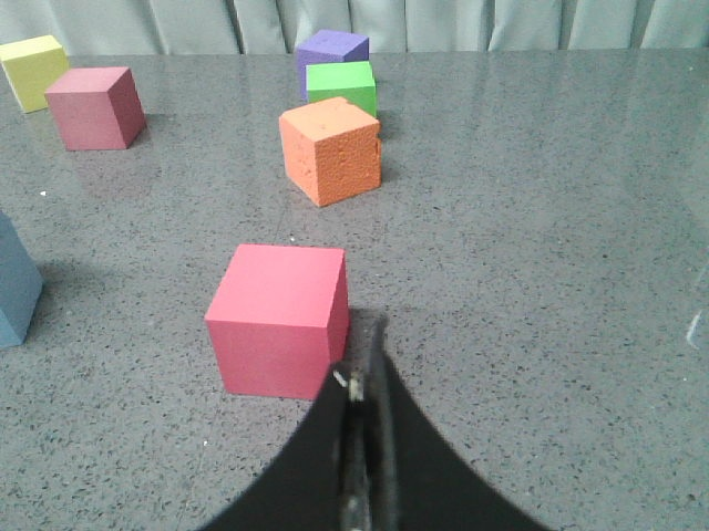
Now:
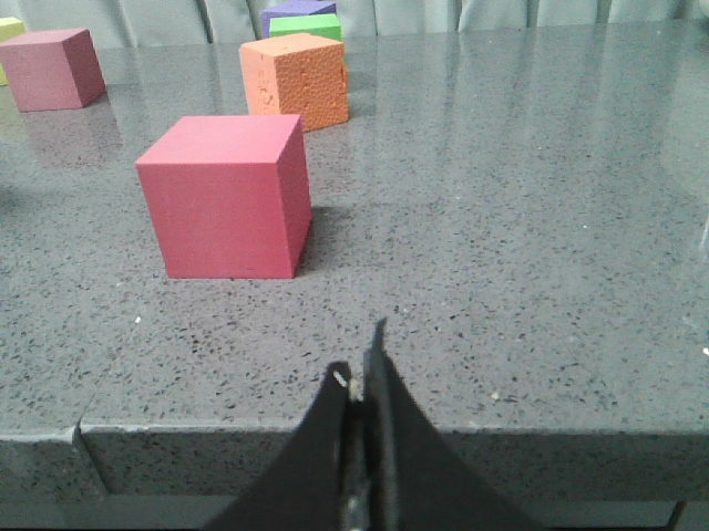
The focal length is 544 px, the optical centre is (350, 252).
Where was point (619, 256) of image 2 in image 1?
[622, 395]
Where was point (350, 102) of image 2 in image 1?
[381, 161]
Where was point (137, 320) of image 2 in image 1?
[204, 444]
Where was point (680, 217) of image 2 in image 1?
[681, 348]
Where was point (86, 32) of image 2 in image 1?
[128, 72]
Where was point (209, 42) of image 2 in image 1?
[241, 52]
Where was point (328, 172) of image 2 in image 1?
[362, 260]
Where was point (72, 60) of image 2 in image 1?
[116, 105]
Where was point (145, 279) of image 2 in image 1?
[206, 393]
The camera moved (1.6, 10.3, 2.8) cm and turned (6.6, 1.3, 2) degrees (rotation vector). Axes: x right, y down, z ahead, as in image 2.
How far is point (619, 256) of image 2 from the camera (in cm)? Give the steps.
Match in image 1: (622, 395)
Lens distortion: small
Corrected for the turn = (622, 395) rotated by (-6.6, -1.3, -2) degrees = (622, 453)
Disparity in y = 453 - 256 = 197 px
Pixels from centre = 453 - 252 = 201 px
Depth = (focal length · move down - pixels from centre · move ahead) / disparity = (544 · 10.3 - 201 · 2.8) / 197 = (5603.2 - 562.8) / 197 = 5040.4 / 197 = 25.6 cm
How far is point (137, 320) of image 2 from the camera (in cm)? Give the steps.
Match in image 1: (204, 444)
Lens distortion: small
Corrected for the turn = (204, 444) rotated by (-6.6, -1.3, -2) degrees = (191, 525)
Disparity in y = 525 - 320 = 205 px
Pixels from centre = 525 - 252 = 273 px
Depth = (focal length · move down - pixels from centre · move ahead) / disparity = (544 · 10.3 - 273 · 2.8) / 205 = (5603.2 - 764.4) / 205 = 4838.8 / 205 = 23.6 cm
